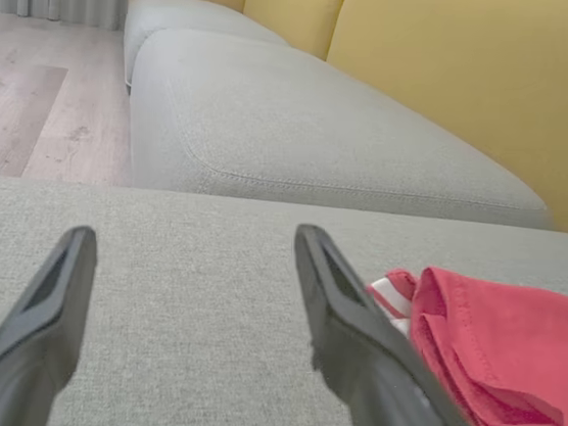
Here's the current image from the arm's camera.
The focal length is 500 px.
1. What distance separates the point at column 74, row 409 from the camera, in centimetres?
It's about 19.1 centimetres away.
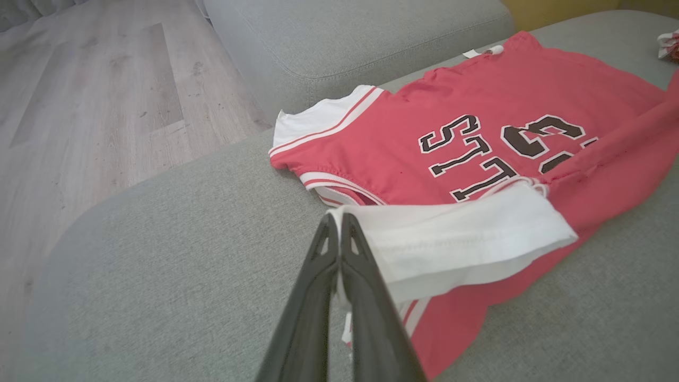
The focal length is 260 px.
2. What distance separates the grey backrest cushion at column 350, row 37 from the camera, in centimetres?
It's about 46.7 centimetres away.
